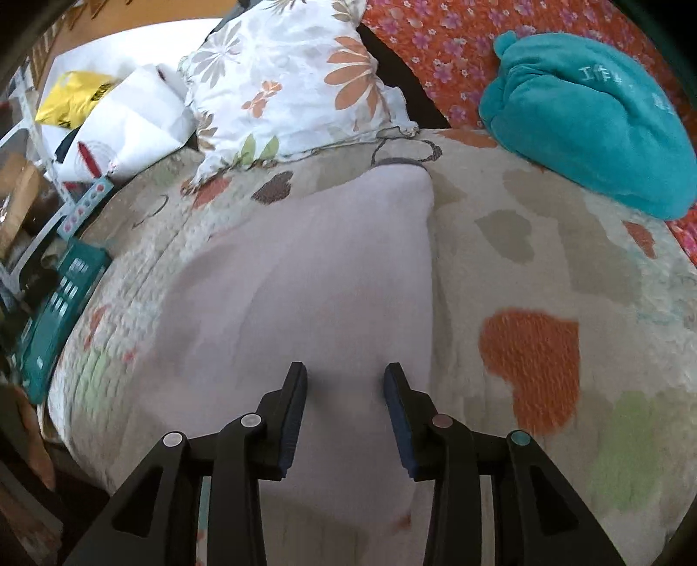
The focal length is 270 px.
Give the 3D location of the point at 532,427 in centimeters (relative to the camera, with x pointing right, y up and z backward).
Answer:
(11.1, -7.5, -11.6)

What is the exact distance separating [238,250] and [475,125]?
47.5 cm

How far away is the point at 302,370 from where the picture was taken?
11.2cm

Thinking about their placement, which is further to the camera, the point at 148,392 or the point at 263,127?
the point at 263,127

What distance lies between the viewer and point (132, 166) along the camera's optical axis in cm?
50.8

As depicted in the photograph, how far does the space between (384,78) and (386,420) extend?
0.50 m

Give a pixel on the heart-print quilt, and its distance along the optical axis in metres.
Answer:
(545, 270), 0.176 metres

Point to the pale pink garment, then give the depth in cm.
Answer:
(314, 278), 15.1 cm

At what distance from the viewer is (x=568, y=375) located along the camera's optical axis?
12.5cm

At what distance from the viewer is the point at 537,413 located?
120 millimetres

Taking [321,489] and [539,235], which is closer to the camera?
[321,489]

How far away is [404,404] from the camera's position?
8.6 centimetres

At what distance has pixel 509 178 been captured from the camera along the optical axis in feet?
0.81

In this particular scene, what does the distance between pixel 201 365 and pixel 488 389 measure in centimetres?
17.8

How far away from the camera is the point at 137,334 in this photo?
25.2 cm

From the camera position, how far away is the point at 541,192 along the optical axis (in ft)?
0.73

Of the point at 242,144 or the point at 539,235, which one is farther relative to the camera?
the point at 242,144

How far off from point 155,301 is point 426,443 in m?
0.34

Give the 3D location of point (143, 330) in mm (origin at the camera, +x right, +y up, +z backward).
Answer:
(-241, -36, -254)
